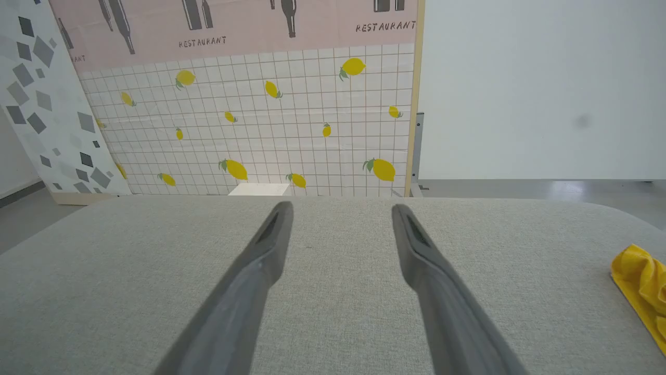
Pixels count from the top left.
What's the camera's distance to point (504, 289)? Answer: 0.263 meters.
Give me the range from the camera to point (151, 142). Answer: 1.060 meters.
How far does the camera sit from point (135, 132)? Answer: 1.047 meters.
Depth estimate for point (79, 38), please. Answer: 0.888 meters.
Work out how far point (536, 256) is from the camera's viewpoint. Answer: 0.302 meters.
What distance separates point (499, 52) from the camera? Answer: 0.887 meters.
